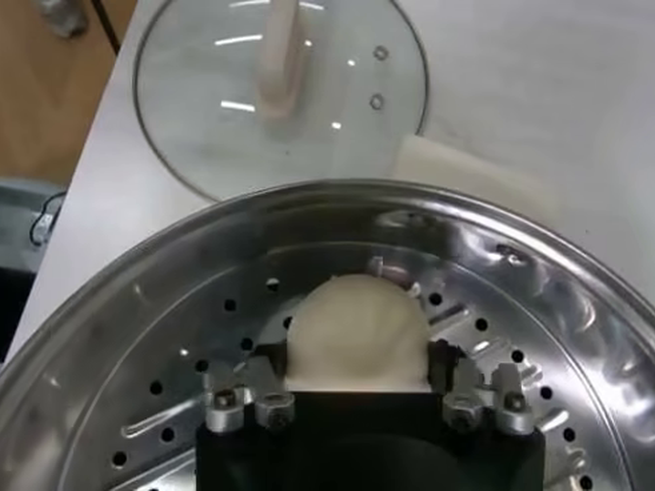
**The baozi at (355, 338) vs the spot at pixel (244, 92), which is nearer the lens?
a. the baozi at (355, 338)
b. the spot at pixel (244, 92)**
a

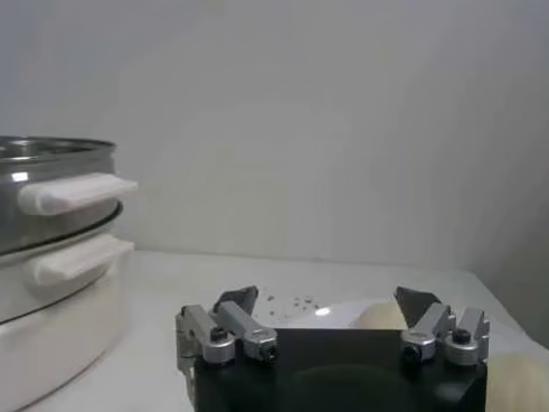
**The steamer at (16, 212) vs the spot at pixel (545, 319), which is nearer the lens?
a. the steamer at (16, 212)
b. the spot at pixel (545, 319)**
a

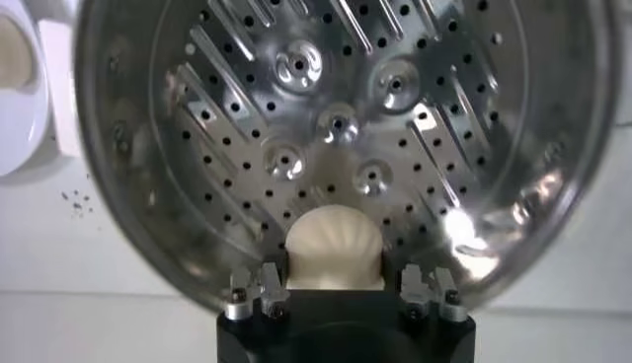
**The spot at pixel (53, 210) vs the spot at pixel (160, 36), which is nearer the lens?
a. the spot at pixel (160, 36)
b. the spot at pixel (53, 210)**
a

